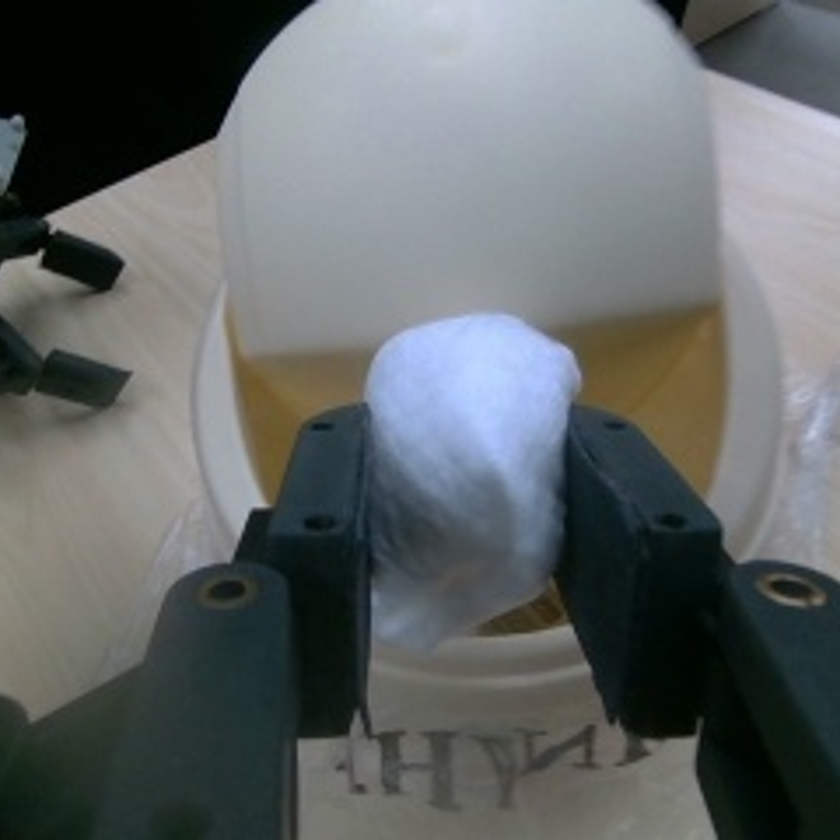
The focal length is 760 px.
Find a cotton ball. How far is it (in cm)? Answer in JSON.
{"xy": [474, 376], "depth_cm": 10.2}
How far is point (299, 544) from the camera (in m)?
0.074
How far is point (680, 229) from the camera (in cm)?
14.0
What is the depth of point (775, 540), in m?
0.278
